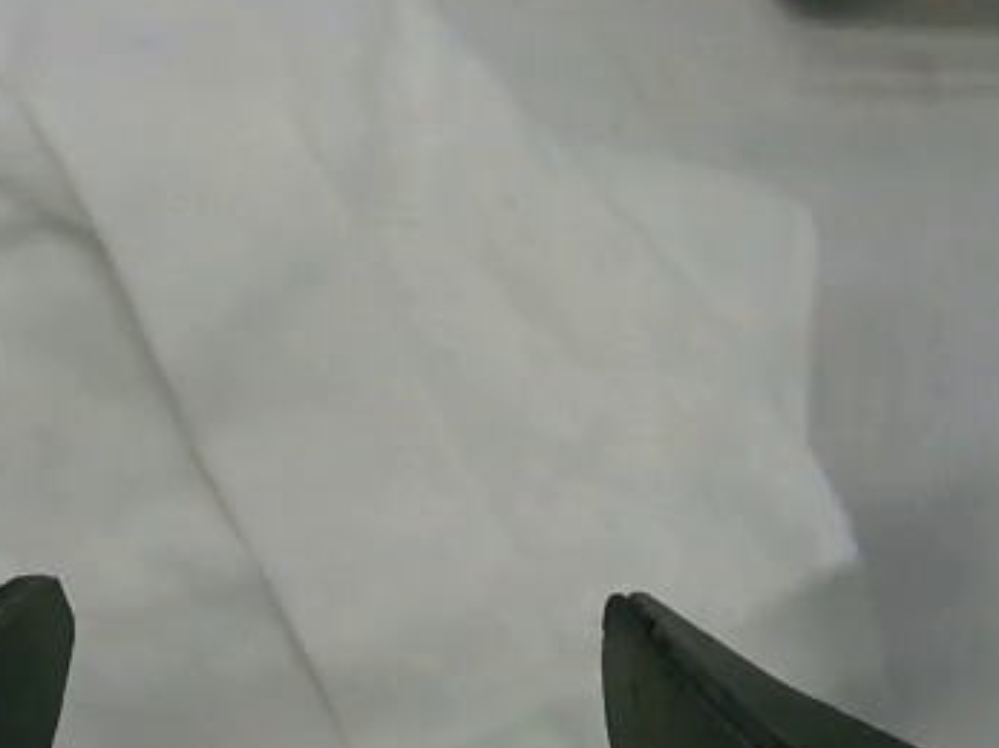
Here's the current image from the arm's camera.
Please report the distance between the lens and the cloth at 116,251.
1. 0.35 m
2. 0.16 m
=> 1
The cloth at 116,251 sits on which side of the fingers, left or right?
1. right
2. left
=> 2
